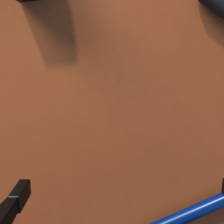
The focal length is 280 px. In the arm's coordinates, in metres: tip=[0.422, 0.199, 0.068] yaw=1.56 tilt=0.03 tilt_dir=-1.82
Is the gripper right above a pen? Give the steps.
Pen: at (210, 204)
Spot straight below the gripper: (124, 162)
Error right in the picture ≈ 0.057 m
Error up in the picture ≈ -0.026 m
Picture right, in the arm's axes = (cos(yaw), sin(yaw)) = (cos(1.56), sin(1.56)) = (0.011, 1.000)
Picture up, in the arm's axes = (-sin(yaw), cos(yaw)) = (-1.000, 0.011)
Move = error right × picture right + error up × picture up = 0.057 × (0.011, 1.000) + (-0.026) × (-1.000, 0.011) = (0.027, 0.057) m
Target = tip + move = (0.422, 0.199) + (0.027, 0.057) = (0.449, 0.256) m
Length of the move = √(0.027² + 0.057²) = 0.063 m
Lined up (within 0.02 m)? 0.063 ≥ 0.02, so no
